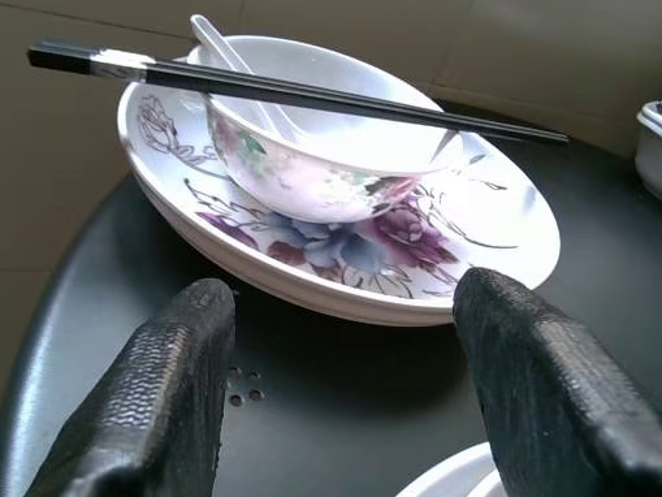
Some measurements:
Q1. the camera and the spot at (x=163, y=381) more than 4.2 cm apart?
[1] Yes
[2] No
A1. 1

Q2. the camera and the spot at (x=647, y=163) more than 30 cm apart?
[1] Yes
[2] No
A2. 1

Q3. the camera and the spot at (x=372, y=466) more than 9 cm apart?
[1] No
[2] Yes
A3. 2

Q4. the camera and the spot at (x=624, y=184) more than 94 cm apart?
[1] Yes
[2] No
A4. 2

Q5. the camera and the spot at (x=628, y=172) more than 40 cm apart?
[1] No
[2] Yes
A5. 2

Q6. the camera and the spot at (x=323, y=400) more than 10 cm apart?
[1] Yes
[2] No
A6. 1

